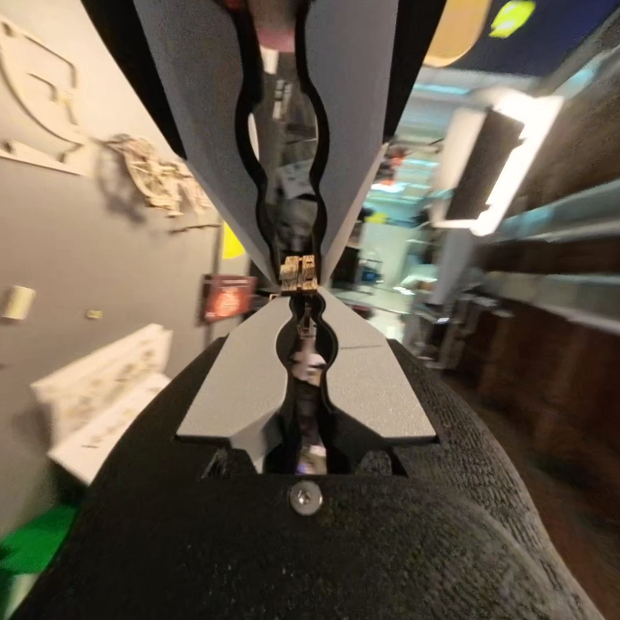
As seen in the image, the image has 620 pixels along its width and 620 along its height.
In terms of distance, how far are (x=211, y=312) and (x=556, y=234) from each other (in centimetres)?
335.4

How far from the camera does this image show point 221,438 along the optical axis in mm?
64

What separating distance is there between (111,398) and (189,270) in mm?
224

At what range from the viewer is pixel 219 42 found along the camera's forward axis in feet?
0.241

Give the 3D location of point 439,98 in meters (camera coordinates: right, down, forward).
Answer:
(2.080, -3.395, 4.374)

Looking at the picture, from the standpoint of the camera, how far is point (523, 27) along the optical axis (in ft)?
4.660

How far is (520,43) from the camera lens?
1511 millimetres

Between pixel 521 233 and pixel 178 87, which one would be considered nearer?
pixel 178 87

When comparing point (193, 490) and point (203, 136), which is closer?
point (193, 490)

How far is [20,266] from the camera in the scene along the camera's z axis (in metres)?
0.228

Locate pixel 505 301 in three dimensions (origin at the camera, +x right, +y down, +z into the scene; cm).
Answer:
(268.2, -10.7, 372.8)

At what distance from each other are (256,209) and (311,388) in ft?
7.128

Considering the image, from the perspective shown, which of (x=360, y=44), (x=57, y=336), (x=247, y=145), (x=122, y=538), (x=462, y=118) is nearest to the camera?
(x=122, y=538)

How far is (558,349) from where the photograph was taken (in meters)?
3.158

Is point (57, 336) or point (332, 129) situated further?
point (57, 336)

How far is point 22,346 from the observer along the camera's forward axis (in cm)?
24.2

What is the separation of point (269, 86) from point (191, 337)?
0.514 meters

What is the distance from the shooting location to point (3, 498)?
0.253 metres

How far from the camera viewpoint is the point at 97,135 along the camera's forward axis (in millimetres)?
267

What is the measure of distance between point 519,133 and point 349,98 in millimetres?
508

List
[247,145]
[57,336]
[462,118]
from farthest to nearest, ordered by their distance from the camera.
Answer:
[462,118], [57,336], [247,145]

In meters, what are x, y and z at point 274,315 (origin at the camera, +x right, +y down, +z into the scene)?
(-0.014, 0.002, 0.107)

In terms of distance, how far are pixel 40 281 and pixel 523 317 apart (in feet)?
15.133
